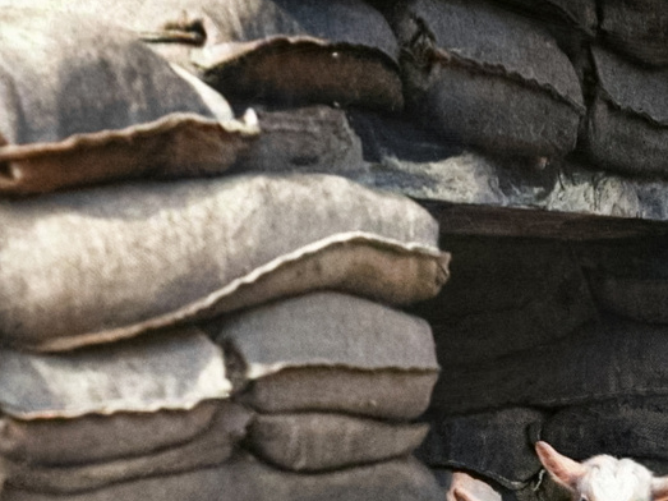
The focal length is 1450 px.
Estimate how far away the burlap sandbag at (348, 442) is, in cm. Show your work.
Edge pixels: (246, 441), (423, 441)
Actual size ≈ 32.4 cm
Size in the image = 423 - 246 = 177 px
Depth = focal length * actual size / size in the image = 1450 * 32.4 / 177 = 265.4 cm
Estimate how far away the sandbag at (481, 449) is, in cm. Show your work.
Edge pixels: (417, 451), (534, 451)
Actual size ≈ 36.9 cm
Size in the image = 534 - 417 = 117 px
Depth = focal length * actual size / size in the image = 1450 * 36.9 / 117 = 457.3 cm
